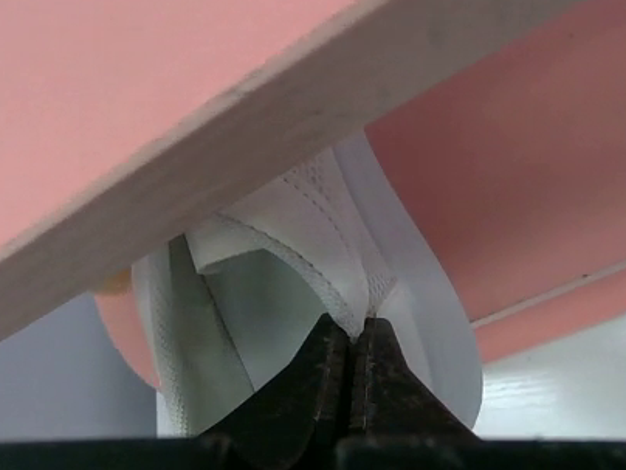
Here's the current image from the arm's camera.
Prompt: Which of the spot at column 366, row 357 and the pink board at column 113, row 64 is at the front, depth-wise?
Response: The closer one is the pink board at column 113, row 64.

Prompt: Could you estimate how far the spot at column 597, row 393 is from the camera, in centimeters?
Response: 34.5 cm, roughly.

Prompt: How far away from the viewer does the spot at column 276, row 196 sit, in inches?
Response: It's 5.1 in away.

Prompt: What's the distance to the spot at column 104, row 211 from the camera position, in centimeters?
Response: Close to 6.4 cm.

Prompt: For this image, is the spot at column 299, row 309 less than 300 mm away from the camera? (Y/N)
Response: Y

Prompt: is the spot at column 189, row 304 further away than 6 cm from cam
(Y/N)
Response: Y

